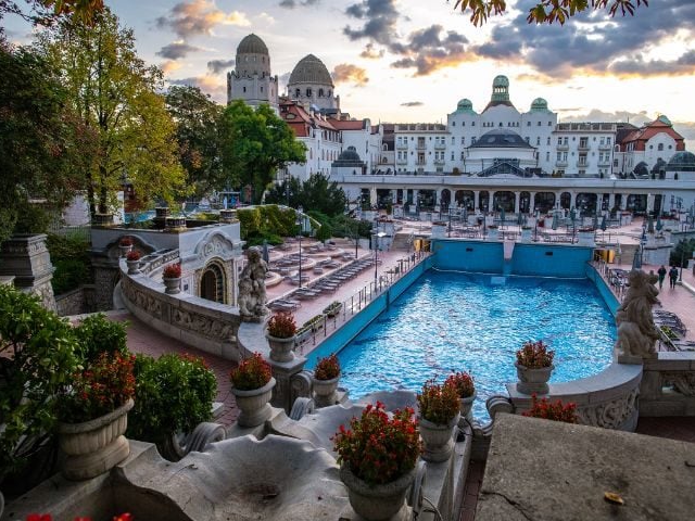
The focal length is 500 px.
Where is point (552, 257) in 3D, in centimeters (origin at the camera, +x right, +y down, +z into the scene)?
(1636, -22, 3976)

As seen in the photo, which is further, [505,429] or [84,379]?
[84,379]

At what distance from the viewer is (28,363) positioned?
4241 mm

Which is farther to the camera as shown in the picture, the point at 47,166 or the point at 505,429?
the point at 47,166

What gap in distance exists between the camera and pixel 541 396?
23.7ft

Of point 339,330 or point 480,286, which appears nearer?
point 339,330

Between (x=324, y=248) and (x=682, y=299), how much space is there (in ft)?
82.7

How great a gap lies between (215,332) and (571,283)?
31.9 metres

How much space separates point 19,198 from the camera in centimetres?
1698

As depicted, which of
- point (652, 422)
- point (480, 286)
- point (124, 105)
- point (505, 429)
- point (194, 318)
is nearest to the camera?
point (505, 429)

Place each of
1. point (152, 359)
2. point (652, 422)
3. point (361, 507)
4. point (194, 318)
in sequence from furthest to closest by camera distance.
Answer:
point (194, 318)
point (652, 422)
point (152, 359)
point (361, 507)

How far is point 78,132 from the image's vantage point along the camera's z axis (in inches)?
757

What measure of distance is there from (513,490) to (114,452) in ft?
11.6

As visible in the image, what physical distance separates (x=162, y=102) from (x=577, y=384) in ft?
80.9

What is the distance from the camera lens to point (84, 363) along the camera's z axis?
4955 millimetres

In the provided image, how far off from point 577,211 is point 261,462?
2692 inches

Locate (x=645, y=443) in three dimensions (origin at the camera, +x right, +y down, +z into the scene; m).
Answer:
(1.80, 1.10, 3.00)

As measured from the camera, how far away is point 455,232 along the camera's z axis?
48854mm

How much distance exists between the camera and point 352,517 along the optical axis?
390 cm

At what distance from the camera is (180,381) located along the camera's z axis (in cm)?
560

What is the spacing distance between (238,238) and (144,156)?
6399 millimetres

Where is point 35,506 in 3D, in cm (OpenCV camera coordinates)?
(-244, 193, 394)

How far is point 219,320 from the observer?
11.2 m
